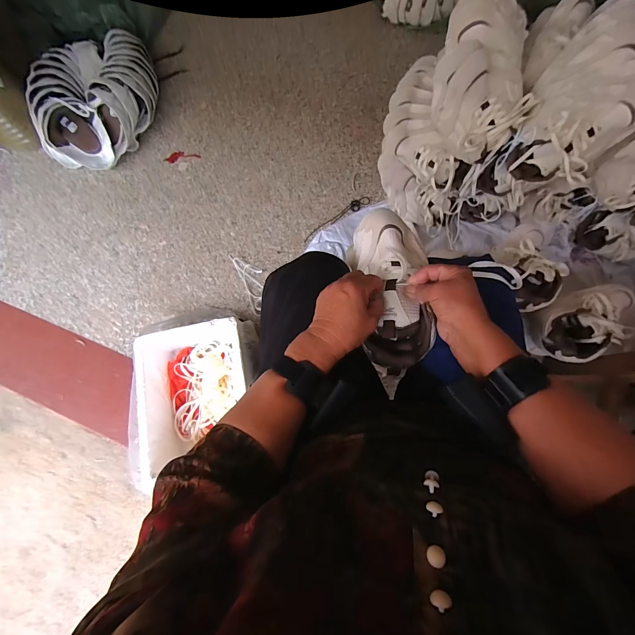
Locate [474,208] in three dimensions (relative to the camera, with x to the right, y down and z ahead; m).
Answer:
(0.429, -0.297, 0.830)

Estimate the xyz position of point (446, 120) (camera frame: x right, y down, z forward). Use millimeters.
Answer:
(262, -401, 619)

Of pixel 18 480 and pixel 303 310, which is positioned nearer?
pixel 303 310

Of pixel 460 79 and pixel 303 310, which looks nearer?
pixel 303 310

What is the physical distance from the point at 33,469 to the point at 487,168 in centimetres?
148.3

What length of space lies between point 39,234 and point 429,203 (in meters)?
1.204

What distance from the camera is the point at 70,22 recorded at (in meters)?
1.072

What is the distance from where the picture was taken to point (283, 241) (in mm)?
942

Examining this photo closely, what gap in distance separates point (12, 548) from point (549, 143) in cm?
166.0

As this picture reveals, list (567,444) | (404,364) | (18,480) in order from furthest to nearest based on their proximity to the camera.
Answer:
(18,480) > (404,364) > (567,444)

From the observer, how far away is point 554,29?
2.016ft

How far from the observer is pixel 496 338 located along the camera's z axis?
32.1 cm

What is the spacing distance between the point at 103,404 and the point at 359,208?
0.945 meters

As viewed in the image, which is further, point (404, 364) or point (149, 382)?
point (149, 382)

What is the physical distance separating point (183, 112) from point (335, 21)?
63.8 centimetres

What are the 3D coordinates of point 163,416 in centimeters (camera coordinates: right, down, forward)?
(-37.9, 24.4, 75.2)

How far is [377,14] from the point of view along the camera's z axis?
1.075 m

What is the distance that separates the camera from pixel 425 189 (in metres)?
0.811

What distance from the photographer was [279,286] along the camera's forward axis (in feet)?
1.535

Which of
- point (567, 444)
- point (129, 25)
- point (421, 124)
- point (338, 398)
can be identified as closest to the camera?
point (567, 444)

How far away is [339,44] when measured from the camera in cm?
108.1

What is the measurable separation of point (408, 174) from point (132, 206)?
85.9 cm

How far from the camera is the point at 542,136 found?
0.582 meters
